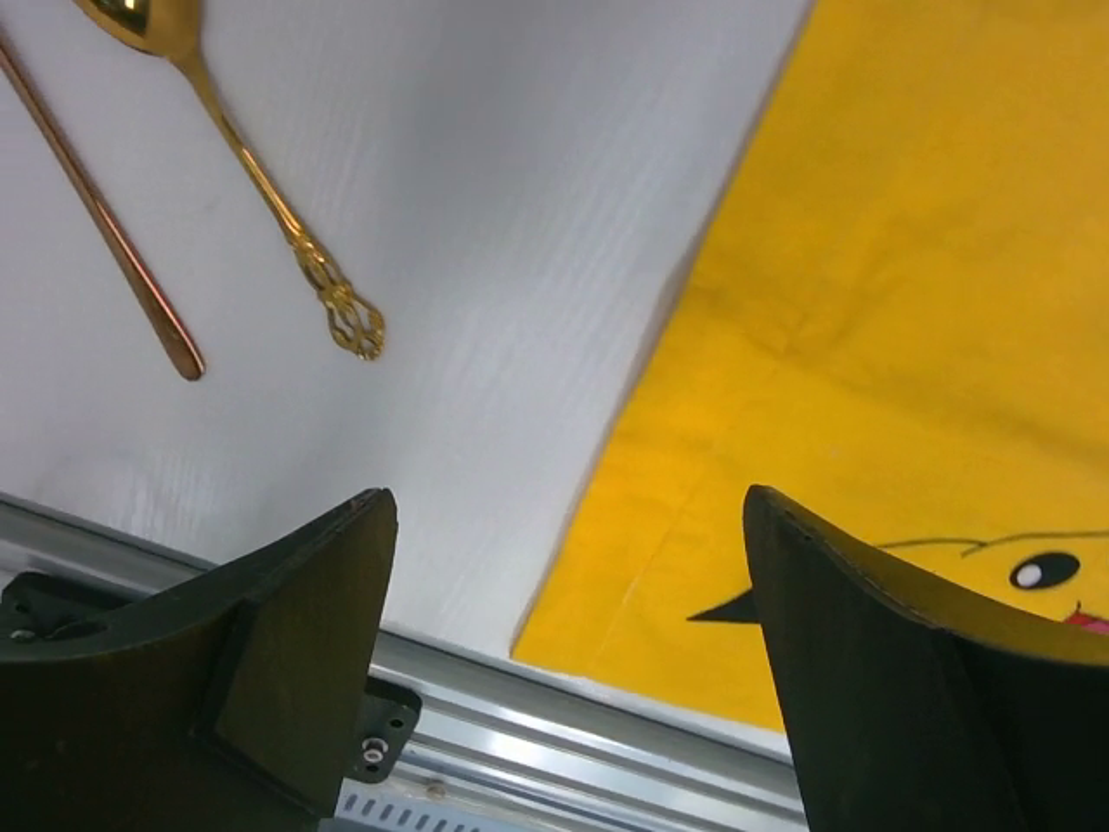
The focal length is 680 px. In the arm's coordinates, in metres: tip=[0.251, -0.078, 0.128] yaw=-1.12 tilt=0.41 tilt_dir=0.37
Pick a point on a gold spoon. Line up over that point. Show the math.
Gold spoon: at (160, 26)
Going straight down, the gripper lands at: (559, 330)
Offset right in the picture ~ -0.118 m
Offset up in the picture ~ 0.100 m
Picture right, in the arm's axes = (cos(yaw), sin(yaw)) = (cos(-1.12), sin(-1.12)) = (0.436, -0.900)
Picture up, in the arm's axes = (-sin(yaw), cos(yaw)) = (0.900, 0.436)
Move = offset right * picture right + offset up * picture up = -0.118 * (0.436, -0.900) + 0.100 * (0.900, 0.436) = (0.039, 0.150) m
Target = tip + move = (0.251, -0.078) + (0.039, 0.150) = (0.290, 0.072) m
Distance to move = sqrt(0.039**2 + 0.150**2) = 0.155 m
Lined up before moving (within 0.02 m)? 0.155 >= 0.02, so no
